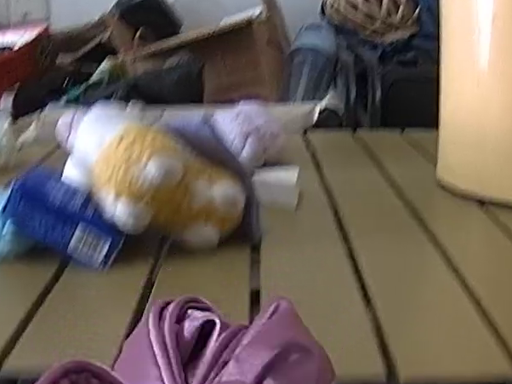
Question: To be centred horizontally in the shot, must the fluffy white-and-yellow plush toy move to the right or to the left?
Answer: Right.

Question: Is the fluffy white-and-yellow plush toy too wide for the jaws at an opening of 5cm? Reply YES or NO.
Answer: YES.

